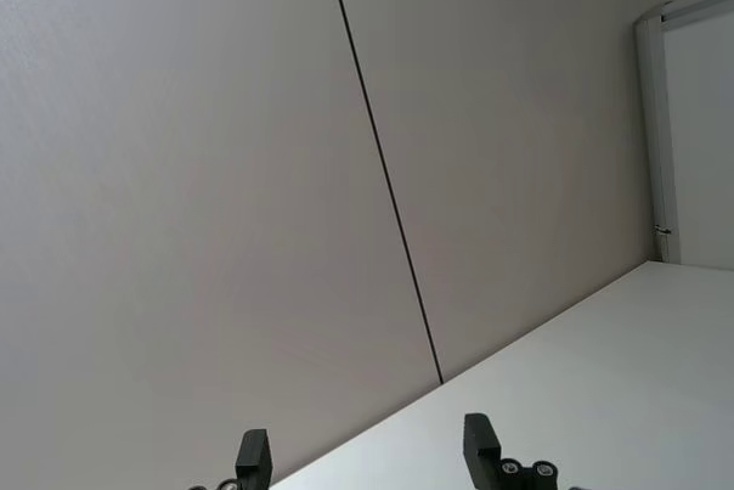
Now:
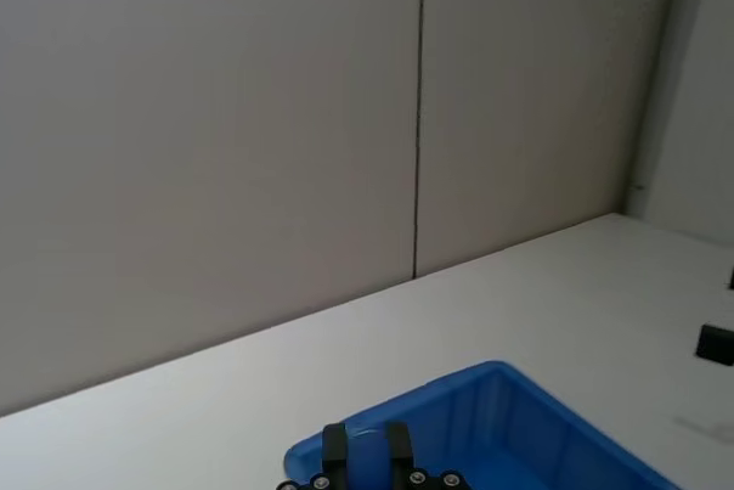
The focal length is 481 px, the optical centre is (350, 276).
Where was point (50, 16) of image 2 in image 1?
[49, 253]
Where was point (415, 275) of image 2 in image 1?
[441, 380]
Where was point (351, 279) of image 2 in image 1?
[374, 399]
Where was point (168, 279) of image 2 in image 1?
[191, 444]
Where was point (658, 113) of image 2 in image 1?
[659, 157]
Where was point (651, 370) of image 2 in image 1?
[707, 456]
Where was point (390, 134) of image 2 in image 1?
[378, 257]
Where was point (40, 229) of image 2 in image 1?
[67, 428]
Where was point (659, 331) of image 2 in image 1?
[711, 402]
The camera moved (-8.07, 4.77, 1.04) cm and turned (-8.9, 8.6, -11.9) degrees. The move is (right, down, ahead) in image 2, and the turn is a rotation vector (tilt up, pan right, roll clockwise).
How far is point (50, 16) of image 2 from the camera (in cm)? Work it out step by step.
Same point in image 1: (49, 253)
Lens distortion: small
With the camera's turn undone = (49, 253) rotated by (8.9, -8.6, 11.9) degrees = (-53, 90)
Disparity in x = -53 - 50 = -103 px
Pixels from centre = -53 - 350 = -403 px
Depth = (focal length * move right - pixels from centre * move ahead) / disparity = (481 * (-8.07) - (-403) * 1.04) / (-103) = (-3881.67 - (-419.12)) / (-103) = -3462.55 / (-103) = 33.6 cm
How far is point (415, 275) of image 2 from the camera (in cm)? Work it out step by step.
Same point in image 1: (441, 380)
Lens distortion: small
With the camera's turn undone = (441, 380) rotated by (8.9, -8.6, 11.9) degrees = (352, 312)
Disparity in x = 352 - 415 = -63 px
Pixels from centre = 352 - 350 = 2 px
Depth = (focal length * move right - pixels from centre * move ahead) / disparity = (481 * (-8.07) - 2 * 1.04) / (-63) = (-3881.67 - 2.08) / (-63) = -3883.75 / (-63) = 61.6 cm
